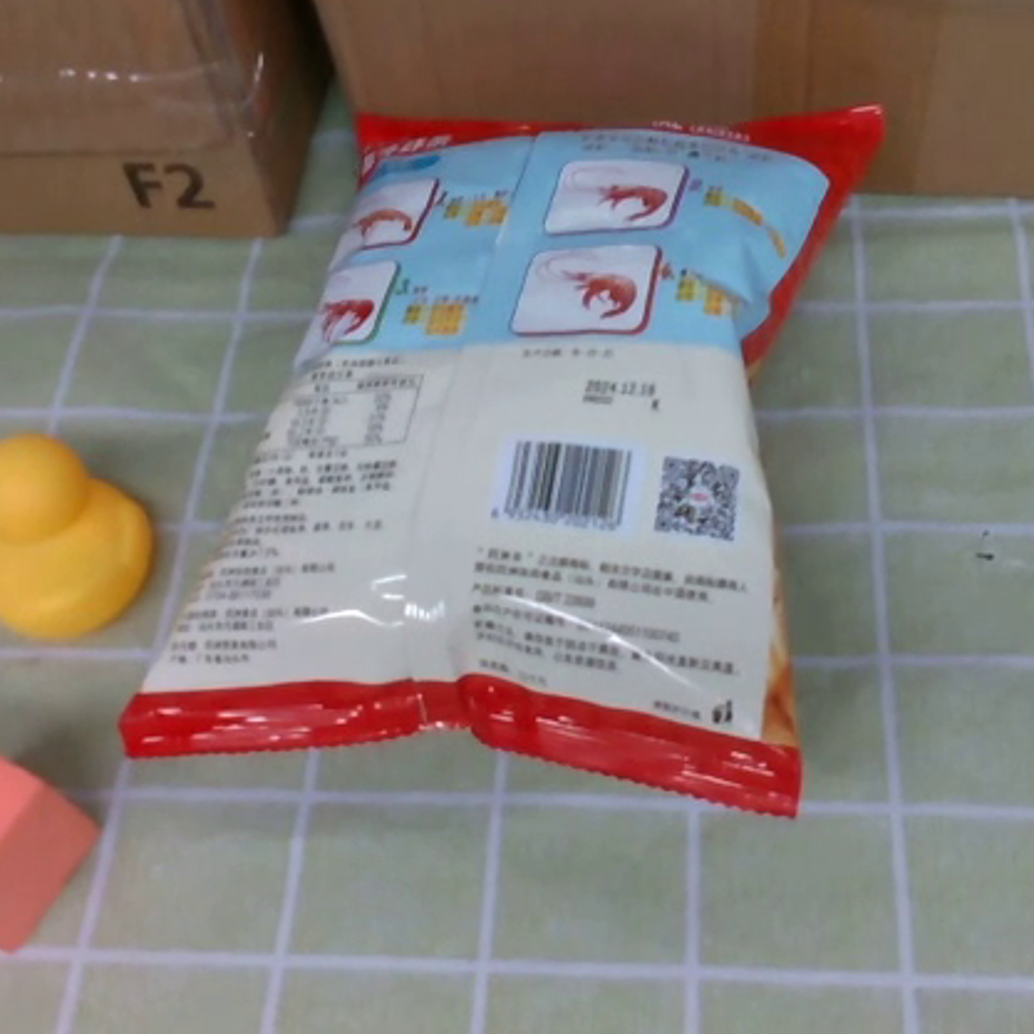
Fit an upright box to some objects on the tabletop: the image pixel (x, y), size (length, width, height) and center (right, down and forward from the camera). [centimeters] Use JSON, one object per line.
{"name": "snack bag", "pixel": [507, 484], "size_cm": [21.0, 15.4, 7.2], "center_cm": [0.6, -3.1, 39.5]}

